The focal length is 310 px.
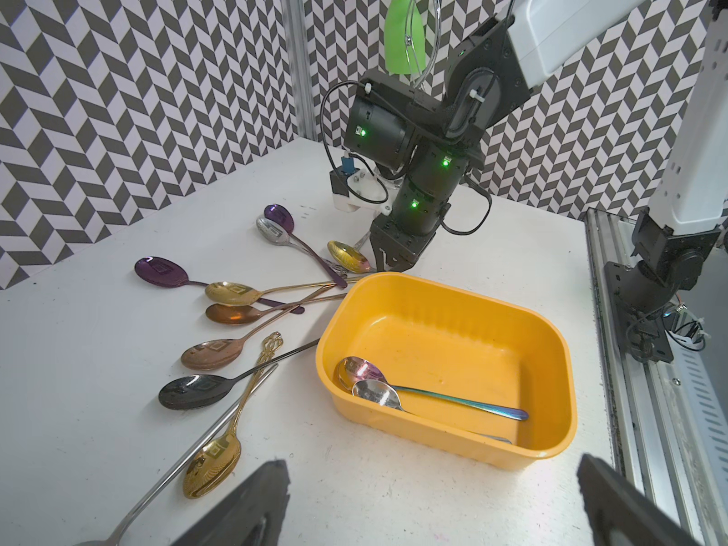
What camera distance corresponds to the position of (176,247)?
0.502m

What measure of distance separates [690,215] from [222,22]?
748mm

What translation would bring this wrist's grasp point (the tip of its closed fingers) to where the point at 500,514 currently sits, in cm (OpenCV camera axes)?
(10.1, 14.1, 14.8)

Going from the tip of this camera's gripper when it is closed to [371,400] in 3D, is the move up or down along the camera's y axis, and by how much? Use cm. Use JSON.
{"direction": "down", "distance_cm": 5.8}

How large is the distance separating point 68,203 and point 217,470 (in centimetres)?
39.8

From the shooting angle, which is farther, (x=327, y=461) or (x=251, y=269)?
(x=251, y=269)

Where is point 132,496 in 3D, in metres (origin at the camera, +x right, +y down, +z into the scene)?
(-0.181, 0.167, 0.268)

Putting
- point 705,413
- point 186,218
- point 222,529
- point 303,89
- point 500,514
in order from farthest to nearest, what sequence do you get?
1. point 303,89
2. point 186,218
3. point 705,413
4. point 500,514
5. point 222,529

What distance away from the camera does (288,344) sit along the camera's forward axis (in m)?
0.371

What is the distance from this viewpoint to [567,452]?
0.891ft

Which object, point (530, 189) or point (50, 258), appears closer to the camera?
point (50, 258)

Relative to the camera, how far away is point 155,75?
52.2 cm

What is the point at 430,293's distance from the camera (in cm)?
36.1

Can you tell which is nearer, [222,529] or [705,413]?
[222,529]

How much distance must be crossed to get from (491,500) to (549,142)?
641 millimetres

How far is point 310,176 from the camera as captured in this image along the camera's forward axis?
681mm

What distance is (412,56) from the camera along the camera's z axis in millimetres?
610

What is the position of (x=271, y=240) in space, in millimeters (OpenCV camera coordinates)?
(-136, -44, 506)

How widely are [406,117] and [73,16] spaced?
1.374ft

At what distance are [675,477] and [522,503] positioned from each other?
0.169 metres

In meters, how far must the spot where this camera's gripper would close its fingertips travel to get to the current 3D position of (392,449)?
0.216

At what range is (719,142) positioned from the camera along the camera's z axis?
0.249 m

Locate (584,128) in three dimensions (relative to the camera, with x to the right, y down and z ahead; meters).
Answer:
(0.445, -0.273, 0.566)

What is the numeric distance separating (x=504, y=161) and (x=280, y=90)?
20.64 inches

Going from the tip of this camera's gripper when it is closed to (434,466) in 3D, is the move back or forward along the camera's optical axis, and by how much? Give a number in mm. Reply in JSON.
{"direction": "forward", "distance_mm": 178}

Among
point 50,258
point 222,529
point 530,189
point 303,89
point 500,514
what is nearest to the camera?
point 222,529

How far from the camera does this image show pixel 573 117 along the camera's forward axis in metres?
0.566
